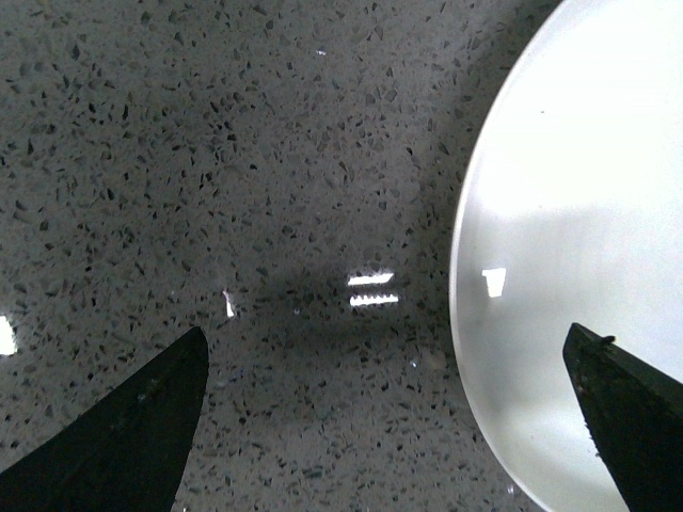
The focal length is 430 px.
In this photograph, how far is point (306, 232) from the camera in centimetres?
11.4

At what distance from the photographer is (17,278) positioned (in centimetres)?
10.6

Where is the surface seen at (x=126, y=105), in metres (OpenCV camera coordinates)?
(-0.053, -0.039, 0.104)

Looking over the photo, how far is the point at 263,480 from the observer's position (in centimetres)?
12.2

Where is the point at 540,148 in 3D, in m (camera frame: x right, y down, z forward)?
(0.055, -0.031, 0.117)

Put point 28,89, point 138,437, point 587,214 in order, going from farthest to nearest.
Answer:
point 587,214 > point 28,89 > point 138,437

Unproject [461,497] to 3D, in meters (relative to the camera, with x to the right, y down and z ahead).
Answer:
(0.037, 0.073, 0.131)

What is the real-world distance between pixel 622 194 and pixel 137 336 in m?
0.142

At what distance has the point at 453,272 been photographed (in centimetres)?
10.3

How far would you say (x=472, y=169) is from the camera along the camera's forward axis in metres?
0.099

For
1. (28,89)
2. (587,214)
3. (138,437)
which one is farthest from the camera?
(587,214)

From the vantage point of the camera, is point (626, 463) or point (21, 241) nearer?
point (626, 463)

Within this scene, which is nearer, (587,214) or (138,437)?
(138,437)

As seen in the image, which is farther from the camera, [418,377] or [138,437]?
[418,377]

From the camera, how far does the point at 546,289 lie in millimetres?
123

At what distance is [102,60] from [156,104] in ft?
0.051

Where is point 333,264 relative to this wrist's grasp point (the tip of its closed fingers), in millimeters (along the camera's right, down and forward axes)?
(-12, -18, 15)

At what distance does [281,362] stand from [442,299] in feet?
0.160

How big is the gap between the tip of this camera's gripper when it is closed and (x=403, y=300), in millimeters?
21

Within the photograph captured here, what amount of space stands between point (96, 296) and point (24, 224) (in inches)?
0.96

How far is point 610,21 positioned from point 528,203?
0.170 feet

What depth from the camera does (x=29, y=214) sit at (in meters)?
0.105

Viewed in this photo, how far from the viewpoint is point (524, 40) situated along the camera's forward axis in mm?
115

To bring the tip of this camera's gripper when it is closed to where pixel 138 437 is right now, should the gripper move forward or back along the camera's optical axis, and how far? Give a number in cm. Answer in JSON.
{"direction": "back", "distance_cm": 3.0}

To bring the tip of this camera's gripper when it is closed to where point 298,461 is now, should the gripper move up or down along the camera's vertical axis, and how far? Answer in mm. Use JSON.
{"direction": "down", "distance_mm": 39}

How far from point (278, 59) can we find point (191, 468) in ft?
0.371

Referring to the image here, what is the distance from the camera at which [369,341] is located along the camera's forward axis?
0.397 feet
